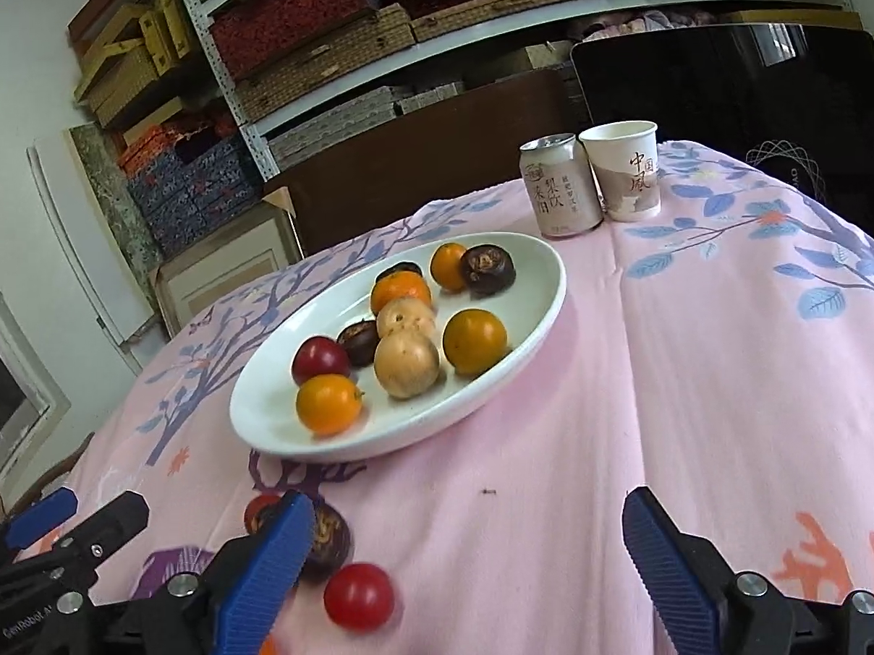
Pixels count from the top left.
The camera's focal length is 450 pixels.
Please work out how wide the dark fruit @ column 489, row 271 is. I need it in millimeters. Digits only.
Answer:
40
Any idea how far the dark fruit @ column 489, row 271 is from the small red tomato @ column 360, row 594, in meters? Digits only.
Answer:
0.245
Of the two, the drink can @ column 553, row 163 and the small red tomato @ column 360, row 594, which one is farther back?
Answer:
drink can
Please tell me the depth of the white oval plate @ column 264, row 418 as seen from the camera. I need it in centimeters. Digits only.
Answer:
29.0
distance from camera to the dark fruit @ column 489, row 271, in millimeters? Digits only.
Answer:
329
